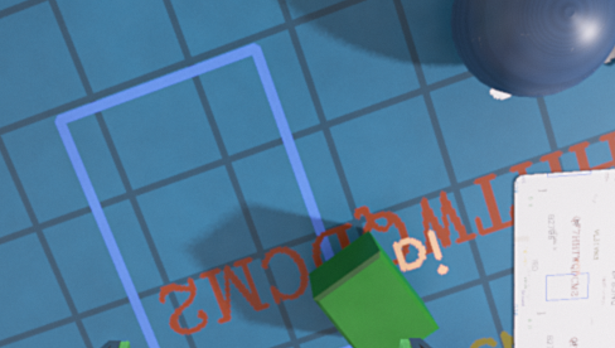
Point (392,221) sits 26.9cm from the camera.
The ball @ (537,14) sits 20.5cm from the camera.
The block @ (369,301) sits 24.2cm from the camera.
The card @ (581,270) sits 27.7cm from the camera.
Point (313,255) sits 27.0cm from the camera.
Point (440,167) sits 26.6cm from the camera.
